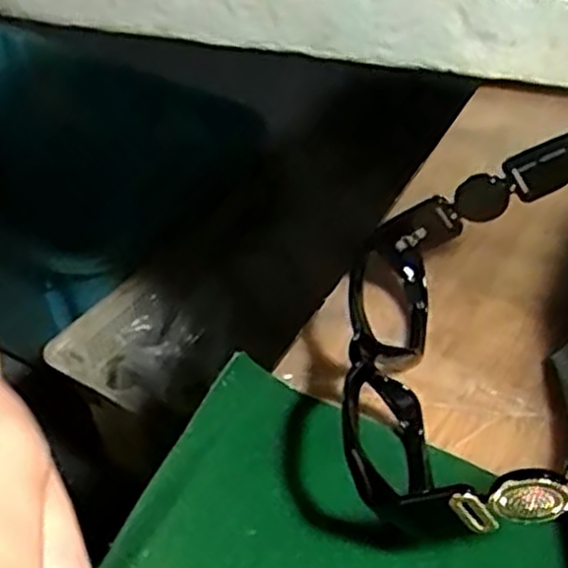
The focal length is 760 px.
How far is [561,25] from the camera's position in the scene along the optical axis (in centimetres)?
41.4

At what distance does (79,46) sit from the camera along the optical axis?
1276mm

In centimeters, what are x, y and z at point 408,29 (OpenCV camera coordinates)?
(7.0, -14.1, 43.4)

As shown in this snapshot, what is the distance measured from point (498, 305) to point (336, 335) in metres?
0.07

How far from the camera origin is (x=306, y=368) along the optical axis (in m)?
0.30

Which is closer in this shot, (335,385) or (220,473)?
(220,473)

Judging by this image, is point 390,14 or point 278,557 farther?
point 390,14

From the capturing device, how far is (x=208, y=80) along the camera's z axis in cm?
118.8

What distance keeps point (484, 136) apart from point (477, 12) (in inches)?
2.58

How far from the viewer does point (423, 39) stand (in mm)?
435

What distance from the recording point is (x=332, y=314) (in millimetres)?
315

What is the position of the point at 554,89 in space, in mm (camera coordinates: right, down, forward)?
(160, -114, 448)

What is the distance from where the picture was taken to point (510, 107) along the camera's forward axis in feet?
1.46

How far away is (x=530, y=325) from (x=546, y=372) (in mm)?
27

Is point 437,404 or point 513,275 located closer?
point 437,404

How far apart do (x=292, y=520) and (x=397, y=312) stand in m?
0.11

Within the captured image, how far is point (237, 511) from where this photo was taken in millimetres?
247

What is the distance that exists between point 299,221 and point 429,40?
2.245 ft

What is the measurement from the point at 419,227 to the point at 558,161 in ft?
0.20

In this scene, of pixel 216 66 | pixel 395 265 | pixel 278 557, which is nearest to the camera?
pixel 278 557

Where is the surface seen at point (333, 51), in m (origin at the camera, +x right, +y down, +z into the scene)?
(0.029, -0.131, 0.446)

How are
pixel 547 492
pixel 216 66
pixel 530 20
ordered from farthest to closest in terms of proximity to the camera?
1. pixel 216 66
2. pixel 530 20
3. pixel 547 492

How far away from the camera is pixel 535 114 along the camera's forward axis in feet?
1.46
